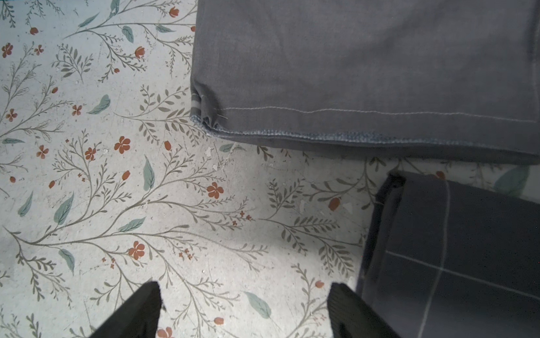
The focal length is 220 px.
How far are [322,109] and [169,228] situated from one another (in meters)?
0.166

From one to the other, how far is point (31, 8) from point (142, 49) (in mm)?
176

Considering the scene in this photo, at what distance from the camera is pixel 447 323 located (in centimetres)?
15.6

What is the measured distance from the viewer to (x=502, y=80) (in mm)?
173

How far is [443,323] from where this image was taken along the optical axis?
0.156m

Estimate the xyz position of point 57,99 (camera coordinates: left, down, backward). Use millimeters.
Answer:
(239, -72, -223)

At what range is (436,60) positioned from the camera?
17.8cm

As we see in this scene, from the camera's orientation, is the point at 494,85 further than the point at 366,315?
Yes

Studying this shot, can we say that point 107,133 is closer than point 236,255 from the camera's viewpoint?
No

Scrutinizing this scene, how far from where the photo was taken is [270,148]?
0.199 metres

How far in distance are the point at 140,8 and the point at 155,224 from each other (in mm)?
223

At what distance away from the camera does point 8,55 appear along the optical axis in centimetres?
23.6

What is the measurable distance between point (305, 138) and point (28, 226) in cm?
28.6

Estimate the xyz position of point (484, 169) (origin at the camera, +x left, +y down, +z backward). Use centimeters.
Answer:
(-16.4, 0.1, -18.7)

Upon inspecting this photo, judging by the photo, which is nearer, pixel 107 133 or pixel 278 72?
pixel 278 72

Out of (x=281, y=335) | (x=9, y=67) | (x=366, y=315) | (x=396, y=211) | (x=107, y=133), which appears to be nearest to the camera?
(x=366, y=315)

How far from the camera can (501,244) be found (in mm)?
156

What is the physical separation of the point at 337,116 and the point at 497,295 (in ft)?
0.487

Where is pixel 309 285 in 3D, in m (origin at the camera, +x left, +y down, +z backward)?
(-0.031, 0.087, -0.181)

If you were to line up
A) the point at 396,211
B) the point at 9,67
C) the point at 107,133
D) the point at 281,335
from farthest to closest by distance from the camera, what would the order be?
the point at 9,67 → the point at 107,133 → the point at 281,335 → the point at 396,211

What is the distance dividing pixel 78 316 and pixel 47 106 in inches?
8.26

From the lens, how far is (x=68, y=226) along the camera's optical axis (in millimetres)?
198

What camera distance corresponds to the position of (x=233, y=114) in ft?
0.598
